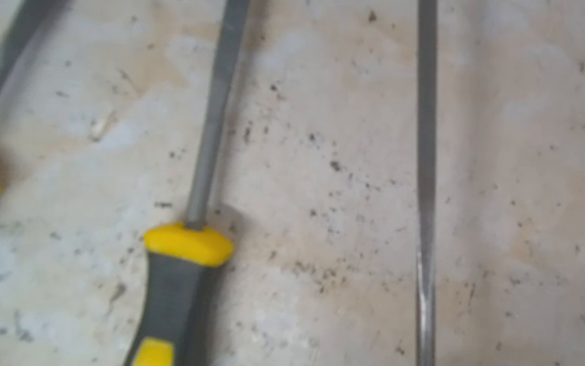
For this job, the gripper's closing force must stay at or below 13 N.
<question>From the camera, how far is pixel (341,26)?</question>
<answer>Around 10.1 cm</answer>
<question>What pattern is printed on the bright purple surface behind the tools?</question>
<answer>It isn't purple; it's pale with dark specks.</answer>
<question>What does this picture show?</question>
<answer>Slim grey metal tools, one with a black and yellow handle in view, are seen over a pale, speckled surface.</answer>
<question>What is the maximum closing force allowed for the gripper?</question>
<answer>The maximum closing force allowed is 13 N.</answer>
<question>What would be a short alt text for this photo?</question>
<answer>Slim metal hand tools on a stained surface</answer>
